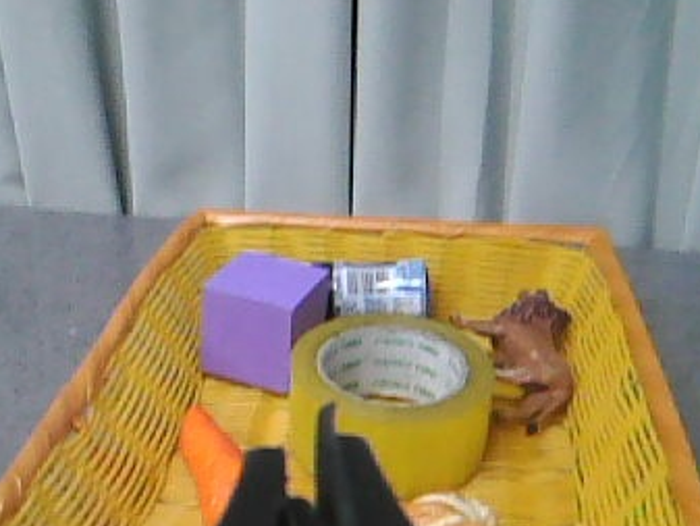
Question: Placing a thin print of this photo face up on a lightbox and looking down, which side would the orange carrot appear on: left or right?
Answer: left

Question: Would you be wrong to say the orange carrot is in neither the centre nor the right of the picture?
Answer: no

